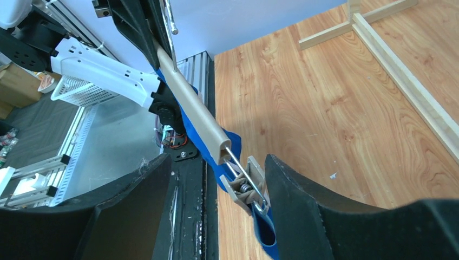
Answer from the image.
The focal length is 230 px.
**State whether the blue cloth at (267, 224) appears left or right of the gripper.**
right

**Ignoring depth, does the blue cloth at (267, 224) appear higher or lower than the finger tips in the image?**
lower

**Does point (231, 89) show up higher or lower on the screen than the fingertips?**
higher

